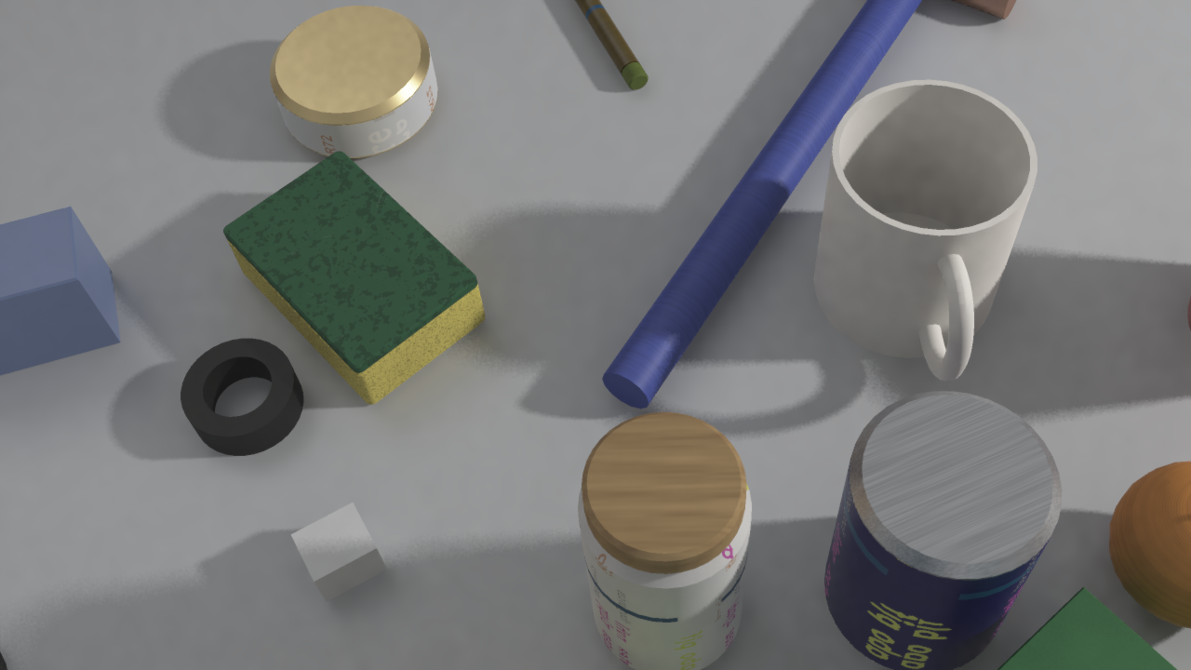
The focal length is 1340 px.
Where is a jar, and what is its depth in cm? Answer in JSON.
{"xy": [665, 541], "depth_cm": 45.2}
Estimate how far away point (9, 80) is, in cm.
75.6
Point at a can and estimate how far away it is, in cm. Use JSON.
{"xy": [354, 81], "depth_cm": 69.2}
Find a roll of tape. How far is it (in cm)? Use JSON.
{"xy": [230, 370], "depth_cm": 63.1}
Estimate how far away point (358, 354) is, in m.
0.601
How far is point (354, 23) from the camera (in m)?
0.715
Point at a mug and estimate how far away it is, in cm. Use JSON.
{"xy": [929, 183], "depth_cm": 64.3}
